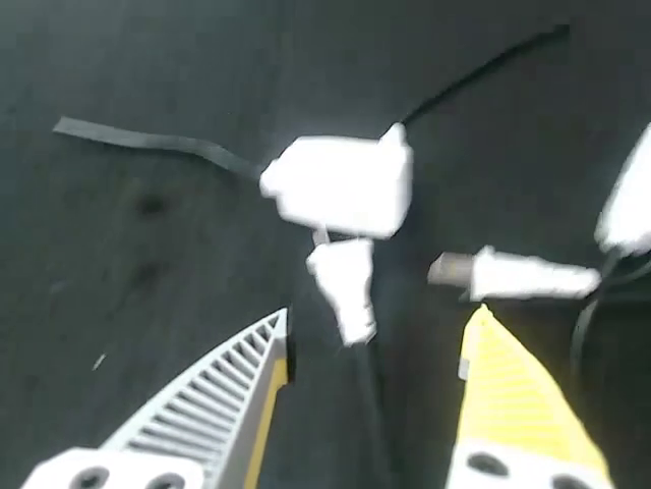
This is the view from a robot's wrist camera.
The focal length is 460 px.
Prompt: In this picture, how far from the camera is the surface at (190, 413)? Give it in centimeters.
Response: 8.8 cm

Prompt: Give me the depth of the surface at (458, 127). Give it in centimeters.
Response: 22.6 cm

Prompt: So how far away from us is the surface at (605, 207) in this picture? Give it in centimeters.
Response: 19.8 cm

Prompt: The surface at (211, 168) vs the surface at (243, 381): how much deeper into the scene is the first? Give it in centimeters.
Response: 13.3 cm

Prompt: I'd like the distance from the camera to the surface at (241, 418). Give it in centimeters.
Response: 8.7 cm

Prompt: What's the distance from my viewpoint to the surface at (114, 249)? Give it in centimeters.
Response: 21.3 cm

